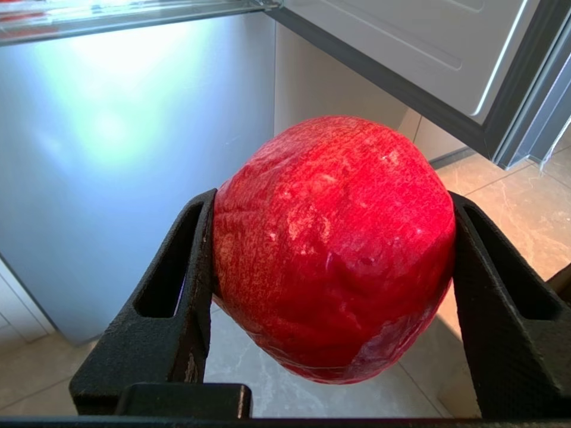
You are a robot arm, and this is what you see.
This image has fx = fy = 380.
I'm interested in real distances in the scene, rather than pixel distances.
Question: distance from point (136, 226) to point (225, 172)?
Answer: 9.4 inches.

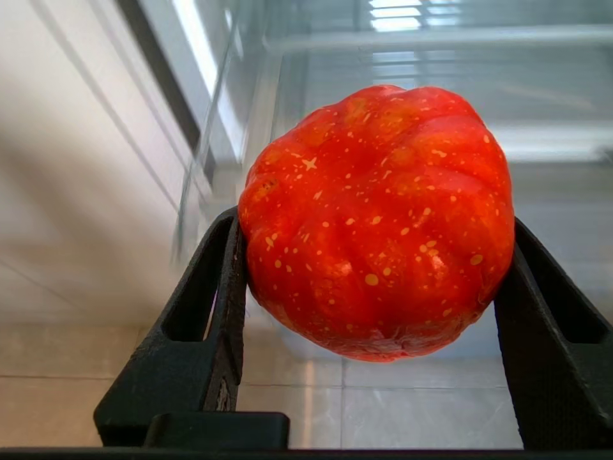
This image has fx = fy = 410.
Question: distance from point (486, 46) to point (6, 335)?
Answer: 58.6 inches.

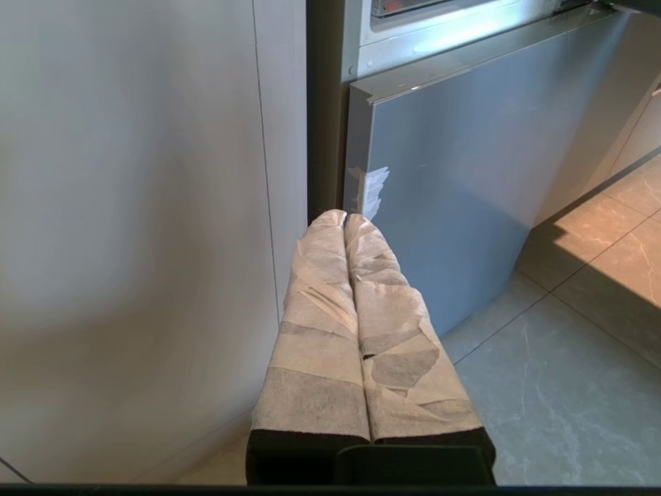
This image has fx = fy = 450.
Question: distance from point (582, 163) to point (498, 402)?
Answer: 29.5 inches.

